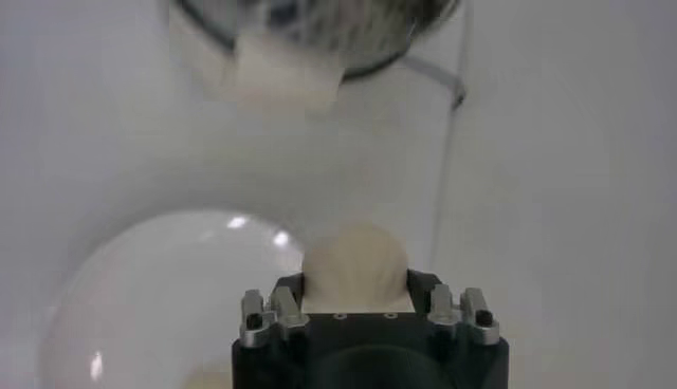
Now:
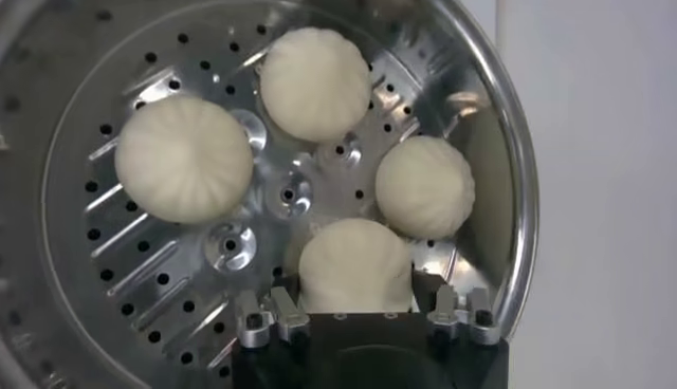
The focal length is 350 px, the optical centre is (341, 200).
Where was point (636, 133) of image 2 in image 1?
out of view
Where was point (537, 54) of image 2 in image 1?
out of view
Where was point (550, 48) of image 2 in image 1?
out of view
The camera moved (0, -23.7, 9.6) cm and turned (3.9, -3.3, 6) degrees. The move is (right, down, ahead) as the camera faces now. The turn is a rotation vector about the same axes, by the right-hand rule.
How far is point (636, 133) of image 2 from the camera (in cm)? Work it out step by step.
Same point in image 1: out of view, so can't triangulate
Depth by eye ≈ 44.7 cm
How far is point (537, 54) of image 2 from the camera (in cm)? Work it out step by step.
Same point in image 1: out of view, so can't triangulate
Depth by eye ≈ 45.8 cm
